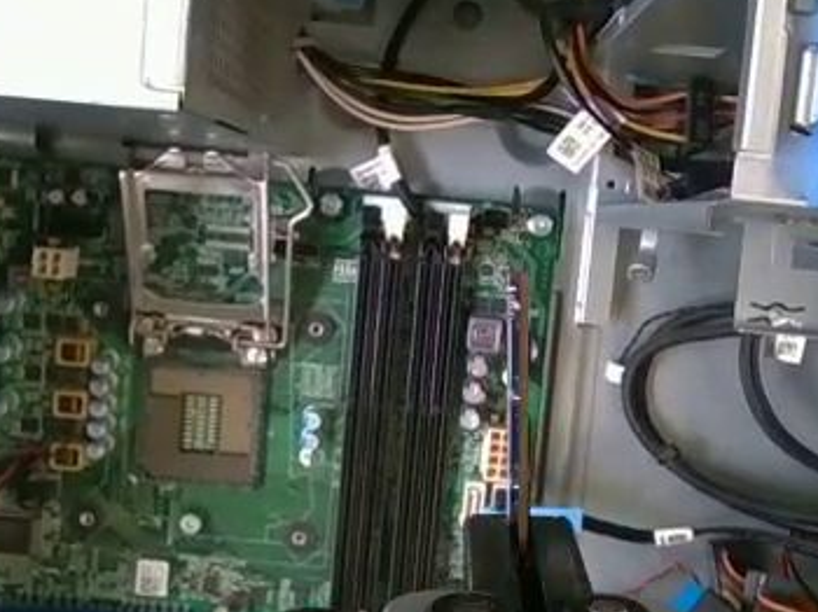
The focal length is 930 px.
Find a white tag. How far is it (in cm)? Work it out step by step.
Location: (576, 148)
Opposite edges: (559, 163), (600, 121)
Span in the image = sqrt((600 - 559)^2 + (163 - 121)^2) = 59 px
Actual span: about 1.8 cm
Depth = focal length * actual span / span in the image = 930 * 1.8 / 59 = 28.4 cm
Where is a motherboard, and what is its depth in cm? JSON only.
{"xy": [118, 482], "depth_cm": 32.6}
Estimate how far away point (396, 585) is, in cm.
32.5
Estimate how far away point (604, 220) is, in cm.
31.9
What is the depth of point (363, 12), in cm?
32.2
